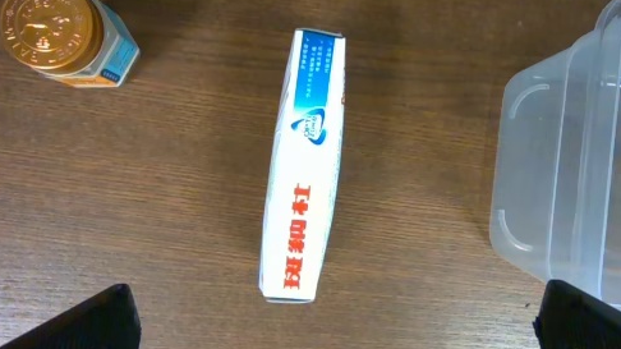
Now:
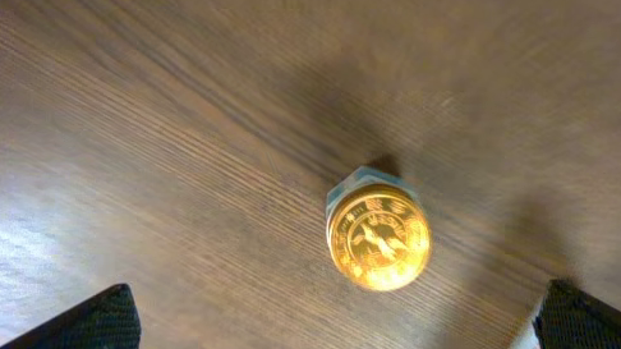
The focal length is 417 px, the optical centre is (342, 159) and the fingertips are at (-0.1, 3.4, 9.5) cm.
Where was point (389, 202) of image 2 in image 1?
out of view
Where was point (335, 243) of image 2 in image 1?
[8, 41]
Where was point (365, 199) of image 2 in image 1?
out of view
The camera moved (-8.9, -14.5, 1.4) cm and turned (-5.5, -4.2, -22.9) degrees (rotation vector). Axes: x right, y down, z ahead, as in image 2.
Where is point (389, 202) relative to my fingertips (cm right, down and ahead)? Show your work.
Same point in image 1: out of view, so can't triangulate
Depth by eye ≈ 15.5 cm
Right of the camera = (x − centre x) × depth ÷ focal length = (389 − 342) × 15.5 ÷ 417 = 1.7 cm
Down from the camera = (y − centre y) × depth ÷ focal length = (202 − 159) × 15.5 ÷ 417 = 1.6 cm
Offset = (right, down, depth) − fingertips = (1.7, 1.6, 15.5) − (-0.1, 3.4, 9.5) = (1.8, -1.8, 6.0) cm
Between the fingers? no
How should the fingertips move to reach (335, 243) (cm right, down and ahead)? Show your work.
Same point in image 1: (8, 41)
Lens distortion: small
Without the rotation = (8, 41) rotated by (5.5, 4.2, 22.9) degrees = (119, -112)
Disparity in y = -112 − 243 = -355 px
Pixels from centre = -112 − 159 = -271 px
Depth = (focal length × move down − pixels from centre × move ahead) ÷ disparity = (417 × (-14.5) − (-271) × 1.4) ÷ (-355) = (-6046.5 − (-379.4)) ÷ (-355) = -5667.1 ÷ (-355) = 16.0 cm
Right of the camera = (x − centre x) × depth ÷ focal length = (335 − 342) × 16.0 ÷ 417 = -0.3 cm
Down from the camera = (y − centre y) × depth ÷ focal length = (243 − 159) × 16.0 ÷ 417 = 3.2 cm
Offset = (right, down, depth) − fingertips = (-0.3, 3.2, 16.0) − (-0.1, 3.4, 9.5) = (-0.2, -0.2, 6.5) cm
Between the fingers? no
